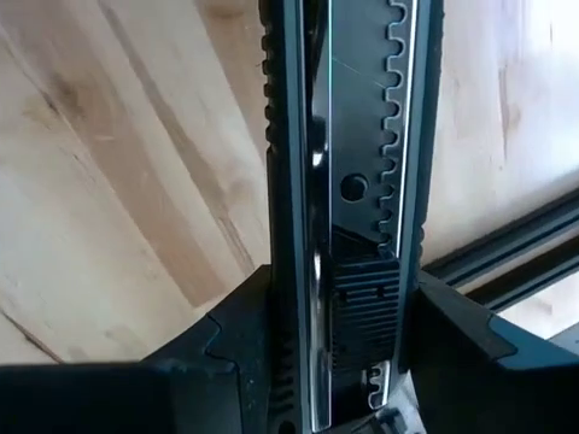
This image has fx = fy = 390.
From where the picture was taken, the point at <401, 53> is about 6.9 cm away.
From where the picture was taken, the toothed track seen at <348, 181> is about 7.5 cm away.
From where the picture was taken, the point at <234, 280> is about 28.0 cm away.
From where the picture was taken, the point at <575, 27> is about 26.5 cm away.
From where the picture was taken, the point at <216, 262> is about 27.0 cm away.
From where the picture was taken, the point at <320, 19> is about 6.6 cm away.
